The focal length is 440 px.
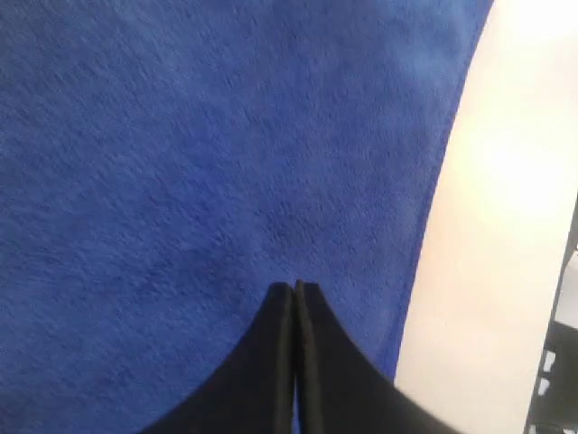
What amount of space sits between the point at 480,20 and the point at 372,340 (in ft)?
0.571

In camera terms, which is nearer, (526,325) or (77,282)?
(77,282)

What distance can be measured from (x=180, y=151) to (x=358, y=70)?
0.277 feet

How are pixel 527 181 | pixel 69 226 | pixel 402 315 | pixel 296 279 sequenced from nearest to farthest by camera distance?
pixel 69 226
pixel 296 279
pixel 402 315
pixel 527 181

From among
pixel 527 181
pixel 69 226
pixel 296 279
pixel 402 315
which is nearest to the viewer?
pixel 69 226

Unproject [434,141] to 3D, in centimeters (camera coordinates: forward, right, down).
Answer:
(21.0, 6.9, -2.6)

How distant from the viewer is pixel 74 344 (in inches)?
4.44

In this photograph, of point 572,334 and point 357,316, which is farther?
point 572,334

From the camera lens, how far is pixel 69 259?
11.2 cm

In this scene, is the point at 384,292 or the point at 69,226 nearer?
the point at 69,226

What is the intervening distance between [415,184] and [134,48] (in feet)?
0.437

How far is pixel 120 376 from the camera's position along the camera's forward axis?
0.120 m

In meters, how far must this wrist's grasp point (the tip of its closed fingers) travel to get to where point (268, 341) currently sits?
0.034

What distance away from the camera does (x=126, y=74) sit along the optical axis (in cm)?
11.8

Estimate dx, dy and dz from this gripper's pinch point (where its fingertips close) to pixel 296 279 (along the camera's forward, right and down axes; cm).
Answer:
(3.8, 0.2, -0.2)

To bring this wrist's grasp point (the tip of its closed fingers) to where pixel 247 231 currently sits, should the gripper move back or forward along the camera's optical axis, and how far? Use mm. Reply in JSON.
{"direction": "forward", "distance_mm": 25}

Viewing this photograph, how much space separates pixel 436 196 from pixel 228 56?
0.129m

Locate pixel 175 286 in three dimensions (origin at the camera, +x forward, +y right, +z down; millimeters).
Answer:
(130, -33, 26)

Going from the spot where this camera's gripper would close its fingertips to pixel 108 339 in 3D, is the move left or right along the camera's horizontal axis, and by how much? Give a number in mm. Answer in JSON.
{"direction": "left", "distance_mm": 49}

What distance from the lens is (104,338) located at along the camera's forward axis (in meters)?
0.117

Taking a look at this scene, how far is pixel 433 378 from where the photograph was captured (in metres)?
0.216

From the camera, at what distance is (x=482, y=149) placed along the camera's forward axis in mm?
245

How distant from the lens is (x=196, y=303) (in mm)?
134

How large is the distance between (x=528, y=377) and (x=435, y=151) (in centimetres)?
17.5

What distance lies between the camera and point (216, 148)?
137 mm

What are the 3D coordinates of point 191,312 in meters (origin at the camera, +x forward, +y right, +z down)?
(0.133, -0.029, 0.034)

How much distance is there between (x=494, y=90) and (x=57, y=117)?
22.8 cm
